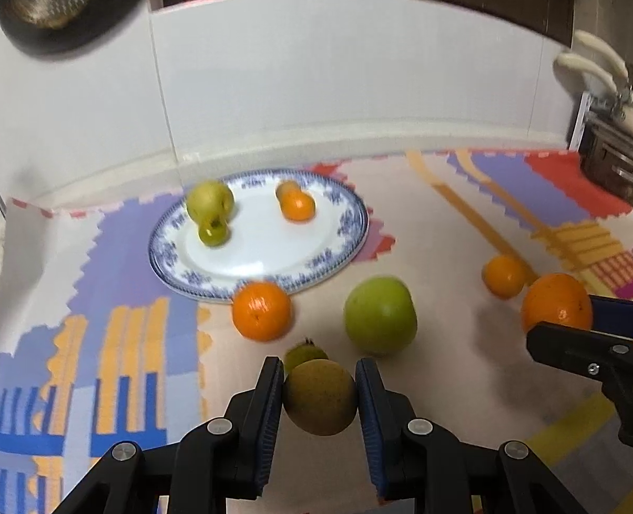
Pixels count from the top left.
Query: Guess how far point (410, 240) is from the lens. Answer in millimetres. A rough figure will do. Format: JSON
Result: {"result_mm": 299}
Query: Order point (303, 258) and point (191, 295) by distance to the camera: which is closest? Format: JSON
Result: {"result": "point (191, 295)"}
Query: How far does the camera sit from point (500, 392) (millimetres)? A rough figure will do. Format: JSON
Result: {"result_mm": 173}
Query: What distance is point (223, 225) from the camera at (millimetres)? A rough figure will do. Format: JSON
Result: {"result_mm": 291}
Query: For point (263, 64) and point (469, 308), whose distance to the camera is larger? Format: JSON
Result: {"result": "point (263, 64)"}
Query: Estimate, in the real 3D scene, the distance from point (263, 64) to point (410, 240). Answer in millimetres. A rough figure will do. Format: JSON
Result: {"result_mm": 266}
Query: I'm wondering how far point (223, 225) is from point (303, 258). Answer in millimetres. A rough figure will do. Format: JSON
Result: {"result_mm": 82}
